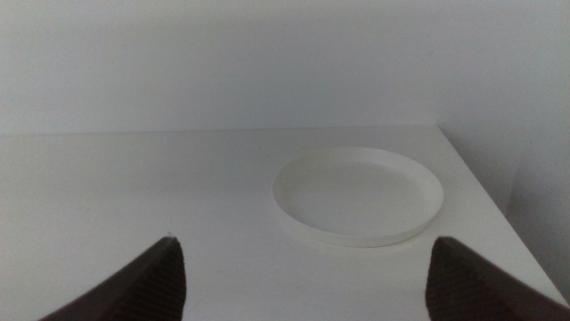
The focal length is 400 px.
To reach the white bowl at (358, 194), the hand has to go right.
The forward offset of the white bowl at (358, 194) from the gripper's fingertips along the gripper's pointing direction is 32 centimetres.
